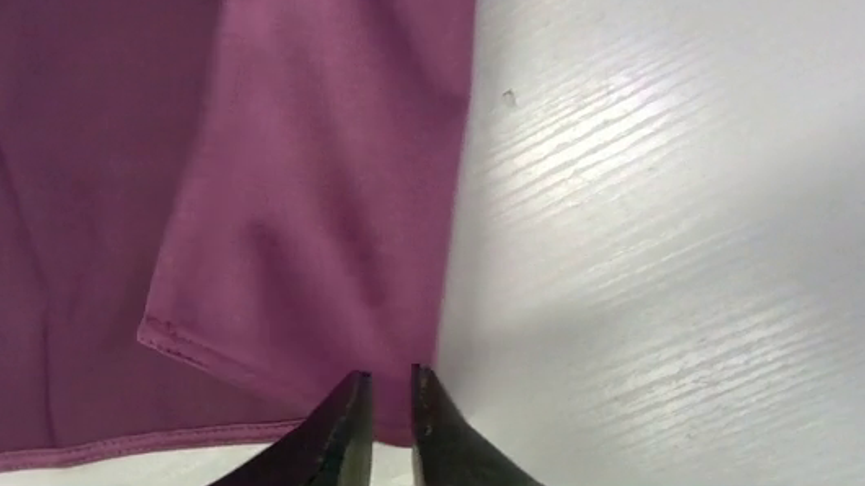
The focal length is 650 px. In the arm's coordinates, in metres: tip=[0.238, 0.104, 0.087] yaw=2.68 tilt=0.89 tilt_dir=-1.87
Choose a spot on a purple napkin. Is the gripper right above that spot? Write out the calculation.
Purple napkin: at (111, 70)
Where the gripper would land: (435, 362)
Offset right in the picture ≈ -0.113 m
Offset up in the picture ≈ 0.101 m
Picture right, in the arm's axes = (cos(yaw), sin(yaw)) = (cos(2.68), sin(2.68)) = (-0.895, 0.445)
Picture up, in the arm's axes = (-sin(yaw), cos(yaw)) = (-0.445, -0.895)
Move = offset right · picture right + offset up · picture up = -0.113 · (-0.895, 0.445) + 0.101 · (-0.445, -0.895) = (0.056, -0.141) m
Target = tip + move = (0.238, 0.104) + (0.056, -0.141) = (0.294, -0.037) m
Distance to move = √(0.056² + (-0.141)²) = 0.152 m
Lined up (within 0.02 m)? 0.152 ≥ 0.02, so no
